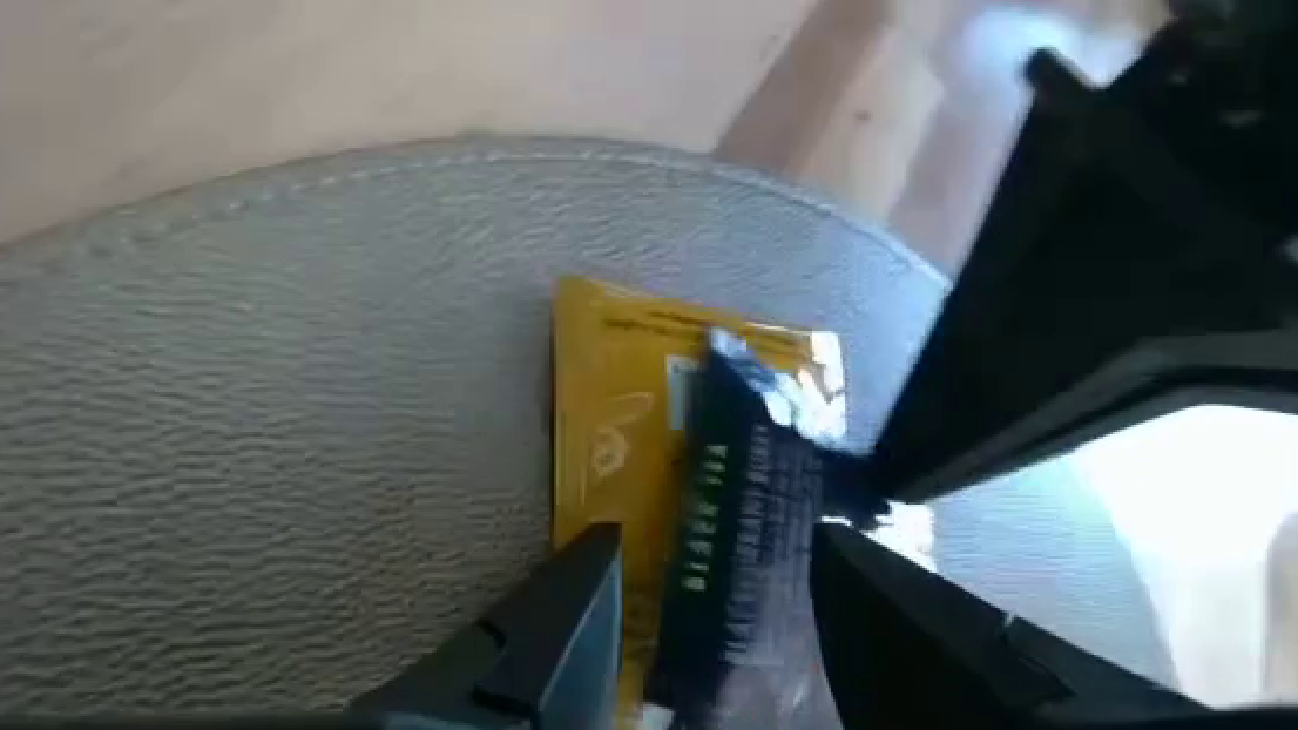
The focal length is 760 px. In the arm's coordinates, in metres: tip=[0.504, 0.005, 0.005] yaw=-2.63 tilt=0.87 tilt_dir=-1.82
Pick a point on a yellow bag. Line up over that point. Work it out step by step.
Yellow bag: pixel (620, 409)
Spot straight below the gripper: (727, 552)
Gap right in the picture ~ -0.018 m
Gap up in the picture ~ 0.018 m
Picture right, in the arm's axes = (cos(yaw), sin(yaw)) = (cos(-2.63), sin(-2.63)) = (-0.872, -0.490)
Picture up, in the arm's axes = (-sin(yaw), cos(yaw)) = (0.490, -0.872)
Move = gap right * picture right + gap up * picture up = -0.018 * (-0.872, -0.490) + 0.018 * (0.490, -0.872) = (0.025, -0.007) m
Goal = tip + move = (0.504, 0.005) + (0.025, -0.007) = (0.529, -0.002) m
Length of the move = sqrt(0.025**2 + (-0.007)**2) = 0.026 m
Lined up to begin with (within 0.02 m)? 0.026 >= 0.02, so no
